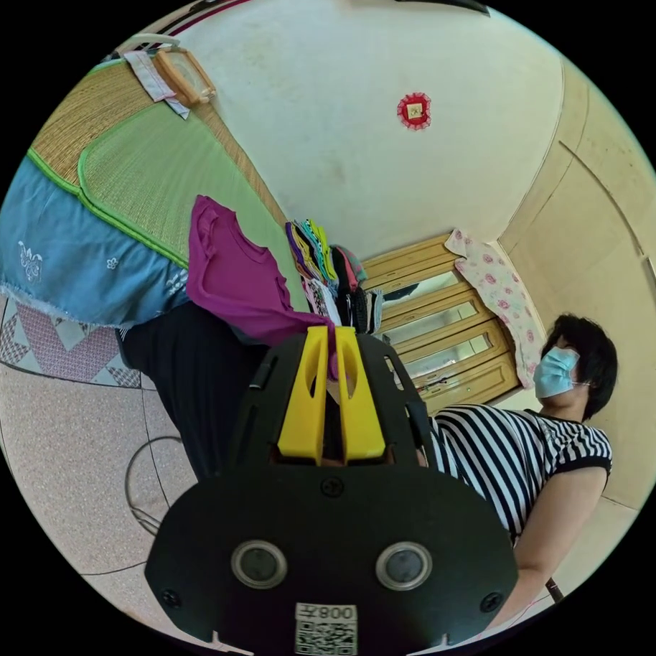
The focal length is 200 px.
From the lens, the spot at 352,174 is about 1.32 m away.
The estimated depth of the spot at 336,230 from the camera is 1.88 m.
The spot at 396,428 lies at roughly 0.07 m from the camera.
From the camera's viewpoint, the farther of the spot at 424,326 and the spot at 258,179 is the spot at 424,326.
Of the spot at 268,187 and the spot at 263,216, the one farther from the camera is the spot at 268,187.
